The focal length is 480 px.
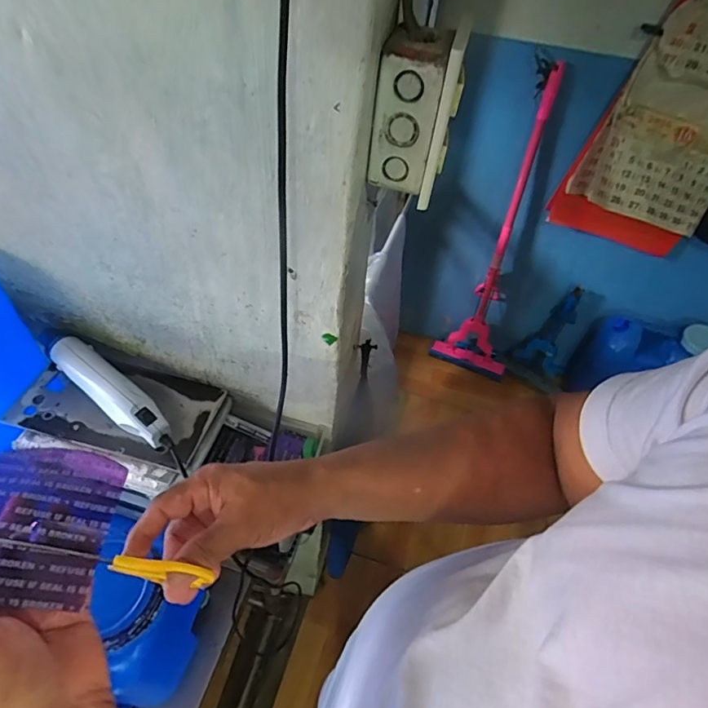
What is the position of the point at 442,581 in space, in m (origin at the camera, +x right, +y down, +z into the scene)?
(0.067, 0.174, 0.368)

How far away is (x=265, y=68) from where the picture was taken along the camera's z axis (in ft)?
1.062

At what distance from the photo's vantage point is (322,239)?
0.417 metres

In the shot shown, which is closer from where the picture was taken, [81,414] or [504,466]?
[504,466]

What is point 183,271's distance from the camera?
0.489 metres

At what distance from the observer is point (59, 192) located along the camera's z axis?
454 mm

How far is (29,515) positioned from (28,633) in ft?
0.229

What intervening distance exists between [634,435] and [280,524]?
23.6 cm

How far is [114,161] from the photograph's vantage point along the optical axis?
0.413 metres

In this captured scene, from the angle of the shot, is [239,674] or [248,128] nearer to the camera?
[248,128]

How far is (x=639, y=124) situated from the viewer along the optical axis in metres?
1.249

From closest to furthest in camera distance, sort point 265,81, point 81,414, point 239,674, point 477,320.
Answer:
point 265,81 → point 81,414 → point 239,674 → point 477,320

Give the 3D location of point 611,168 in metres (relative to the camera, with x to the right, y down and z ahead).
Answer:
(0.664, -0.478, 1.266)

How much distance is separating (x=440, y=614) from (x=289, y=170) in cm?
34.1

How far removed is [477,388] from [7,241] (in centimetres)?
164.1

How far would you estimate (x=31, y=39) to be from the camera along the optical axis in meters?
0.354

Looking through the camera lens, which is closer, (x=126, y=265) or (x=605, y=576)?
(x=605, y=576)

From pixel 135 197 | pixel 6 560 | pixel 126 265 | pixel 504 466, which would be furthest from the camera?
pixel 126 265

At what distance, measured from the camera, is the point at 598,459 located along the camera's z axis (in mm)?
322

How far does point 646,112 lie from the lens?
1231 millimetres

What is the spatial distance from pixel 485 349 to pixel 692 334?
0.670 m

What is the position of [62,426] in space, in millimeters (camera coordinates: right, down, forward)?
(-353, 88, 580)

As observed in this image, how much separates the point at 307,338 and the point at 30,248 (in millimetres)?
318
